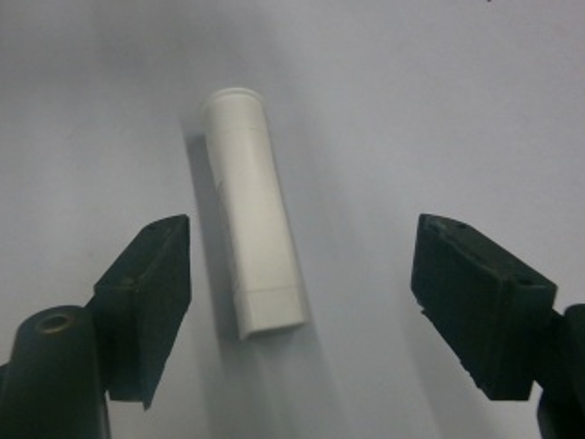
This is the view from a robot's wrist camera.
Give an estimate of the distance between the spot at pixel (478, 150) and the spot at pixel (439, 275). [centimeters] Tell me briefly. Roughly 13.3 centimetres.
For my depth test, please say which of the spot at pixel (520, 361) and the spot at pixel (512, 408) is the farther object. Answer in a sentence. That would be the spot at pixel (512, 408).
What's the depth of the spot at pixel (101, 161) in this frame? [centimeters] Answer in a sentence. I'd estimate 15.3 centimetres.
How far does the spot at pixel (132, 83) sit from the spot at pixel (520, 361)? [centimeters] Tell me briefly. Close to 17.4 centimetres.
